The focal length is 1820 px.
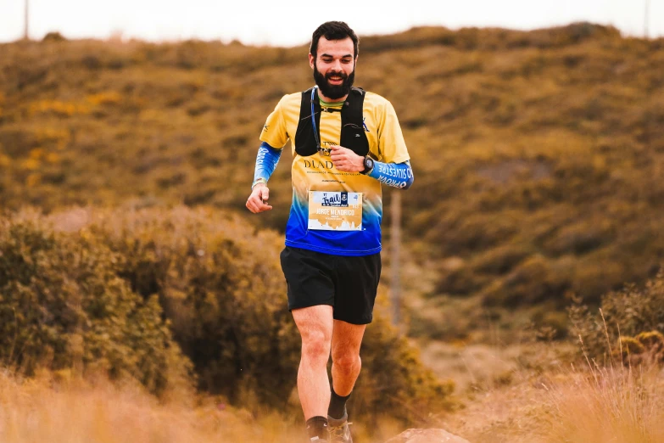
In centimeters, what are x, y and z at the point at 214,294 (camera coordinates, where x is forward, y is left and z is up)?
(2261, 145, -91)

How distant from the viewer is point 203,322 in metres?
22.2

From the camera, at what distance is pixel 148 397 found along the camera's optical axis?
53.8 feet

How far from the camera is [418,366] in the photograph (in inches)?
966

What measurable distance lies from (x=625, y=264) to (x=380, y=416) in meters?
44.4

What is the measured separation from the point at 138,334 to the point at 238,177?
5957 centimetres

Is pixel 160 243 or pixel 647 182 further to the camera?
pixel 647 182

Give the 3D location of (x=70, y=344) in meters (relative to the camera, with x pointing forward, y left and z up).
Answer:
(17.48, 2.51, -1.19)

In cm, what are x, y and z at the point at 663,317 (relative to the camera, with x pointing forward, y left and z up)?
(1644, -300, -87)

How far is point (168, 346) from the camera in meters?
20.6

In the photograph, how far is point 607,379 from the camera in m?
10.4

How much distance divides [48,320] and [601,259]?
167ft

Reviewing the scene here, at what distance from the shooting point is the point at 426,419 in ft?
53.7

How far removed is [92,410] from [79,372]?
18.1ft

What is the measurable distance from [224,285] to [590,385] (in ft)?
40.1

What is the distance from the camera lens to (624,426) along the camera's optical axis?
30.9ft

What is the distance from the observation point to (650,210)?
71187mm

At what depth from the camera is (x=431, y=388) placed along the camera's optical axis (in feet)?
79.8

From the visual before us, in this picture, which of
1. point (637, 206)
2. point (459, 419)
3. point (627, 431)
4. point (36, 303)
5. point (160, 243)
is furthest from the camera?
point (637, 206)

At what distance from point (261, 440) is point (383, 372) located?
37.0ft

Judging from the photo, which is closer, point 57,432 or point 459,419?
point 57,432

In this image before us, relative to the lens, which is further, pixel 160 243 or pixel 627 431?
pixel 160 243

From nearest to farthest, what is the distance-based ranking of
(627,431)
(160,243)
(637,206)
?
(627,431), (160,243), (637,206)
